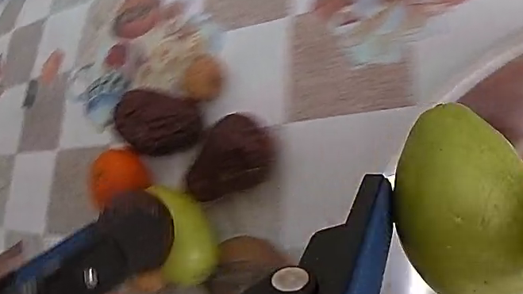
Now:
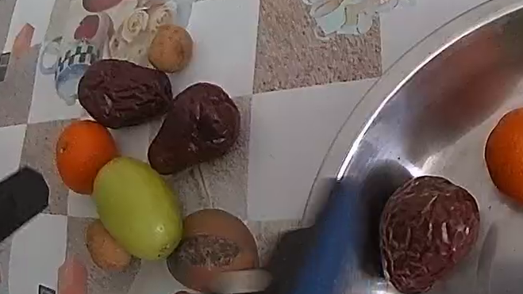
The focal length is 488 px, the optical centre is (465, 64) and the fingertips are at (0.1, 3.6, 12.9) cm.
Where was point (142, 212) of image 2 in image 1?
[177, 239]
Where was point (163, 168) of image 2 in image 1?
[198, 195]
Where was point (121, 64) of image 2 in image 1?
[153, 94]
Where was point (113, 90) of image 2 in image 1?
[145, 120]
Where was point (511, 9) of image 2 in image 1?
out of view
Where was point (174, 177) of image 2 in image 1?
[209, 204]
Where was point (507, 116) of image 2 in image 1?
out of view
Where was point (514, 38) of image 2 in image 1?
out of view
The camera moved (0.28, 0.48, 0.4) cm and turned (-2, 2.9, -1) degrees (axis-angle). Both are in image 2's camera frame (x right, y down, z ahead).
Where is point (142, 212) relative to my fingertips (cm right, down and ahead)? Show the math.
Match in image 1: (177, 239)
Lens distortion: too large to triangulate
Depth ≈ 16.6 cm
Right of the camera ≈ -13.7 cm
Down from the camera ≈ 6.3 cm
From the fingertips = (right, down, depth) - fingertips = (-13.7, 6.3, 16.6) - (0.1, 3.6, 12.9) = (-13.8, 2.7, 3.7) cm
Would closing now pinch that exact spot? no
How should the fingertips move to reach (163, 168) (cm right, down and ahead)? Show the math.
Match in image 1: (198, 195)
Lens distortion: too large to triangulate
Depth ≈ 19.3 cm
Right of the camera ≈ -14.2 cm
Down from the camera ≈ 4.9 cm
From the fingertips = (right, down, depth) - fingertips = (-14.2, 4.9, 19.3) - (0.1, 3.6, 12.9) = (-14.3, 1.3, 6.4) cm
Would closing now pinch that exact spot? no
